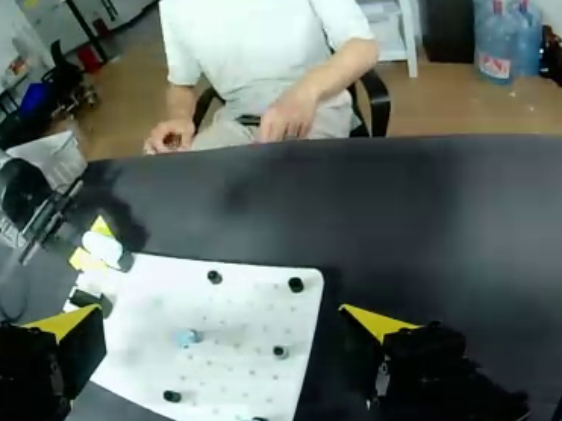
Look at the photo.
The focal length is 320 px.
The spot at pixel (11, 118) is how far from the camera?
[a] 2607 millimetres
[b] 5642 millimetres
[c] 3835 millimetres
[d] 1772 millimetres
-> [a]
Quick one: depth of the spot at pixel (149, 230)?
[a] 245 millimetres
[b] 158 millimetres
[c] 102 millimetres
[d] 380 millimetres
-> [d]
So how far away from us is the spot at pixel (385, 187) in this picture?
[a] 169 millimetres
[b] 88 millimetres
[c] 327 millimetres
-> [c]
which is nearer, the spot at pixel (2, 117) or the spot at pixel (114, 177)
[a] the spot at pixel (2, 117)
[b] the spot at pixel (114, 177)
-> [b]
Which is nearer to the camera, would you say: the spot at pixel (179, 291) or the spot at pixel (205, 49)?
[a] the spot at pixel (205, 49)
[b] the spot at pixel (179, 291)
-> [b]
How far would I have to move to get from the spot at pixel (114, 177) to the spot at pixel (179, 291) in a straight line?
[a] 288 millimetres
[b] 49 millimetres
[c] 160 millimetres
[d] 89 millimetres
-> [a]
